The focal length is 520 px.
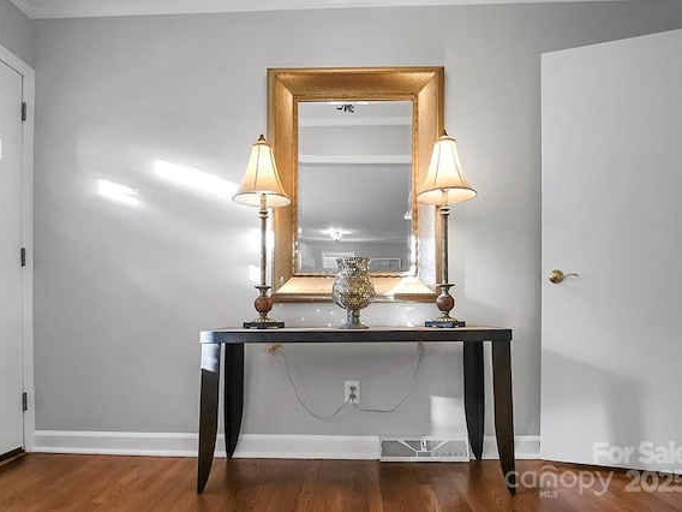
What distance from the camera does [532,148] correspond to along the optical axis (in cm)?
253

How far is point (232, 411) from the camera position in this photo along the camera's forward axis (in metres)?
2.41

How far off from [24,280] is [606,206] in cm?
278

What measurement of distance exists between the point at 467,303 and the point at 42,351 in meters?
2.11

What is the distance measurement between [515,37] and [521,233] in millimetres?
961

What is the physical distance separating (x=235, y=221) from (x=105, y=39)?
1.16 meters

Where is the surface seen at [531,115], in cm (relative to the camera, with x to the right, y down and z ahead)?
(92, -68, 253)

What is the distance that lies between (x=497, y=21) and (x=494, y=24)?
3 centimetres

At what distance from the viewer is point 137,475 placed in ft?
7.18

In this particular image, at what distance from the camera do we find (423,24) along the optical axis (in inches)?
101

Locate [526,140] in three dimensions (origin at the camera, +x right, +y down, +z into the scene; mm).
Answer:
(899, -562, 2533)

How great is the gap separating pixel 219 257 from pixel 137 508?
45.2 inches

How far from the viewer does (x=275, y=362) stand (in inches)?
98.8

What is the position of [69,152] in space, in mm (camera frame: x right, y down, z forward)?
(-1378, -526, 2609)

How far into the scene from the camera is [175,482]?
2.11 m

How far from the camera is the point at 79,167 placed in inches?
103

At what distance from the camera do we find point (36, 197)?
8.54 feet

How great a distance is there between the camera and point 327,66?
2.56 meters
